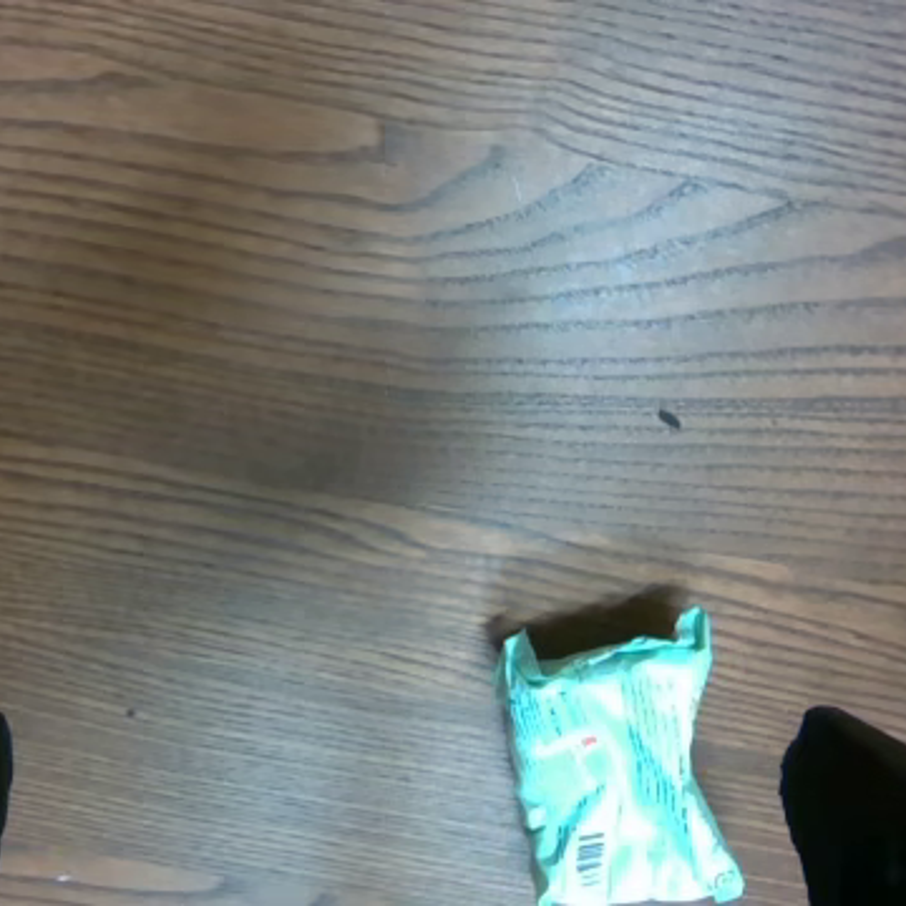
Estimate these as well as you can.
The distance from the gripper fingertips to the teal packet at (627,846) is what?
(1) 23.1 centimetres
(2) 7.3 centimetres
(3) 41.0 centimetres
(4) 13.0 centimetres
(1)
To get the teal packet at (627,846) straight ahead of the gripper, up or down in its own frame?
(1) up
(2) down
(2)
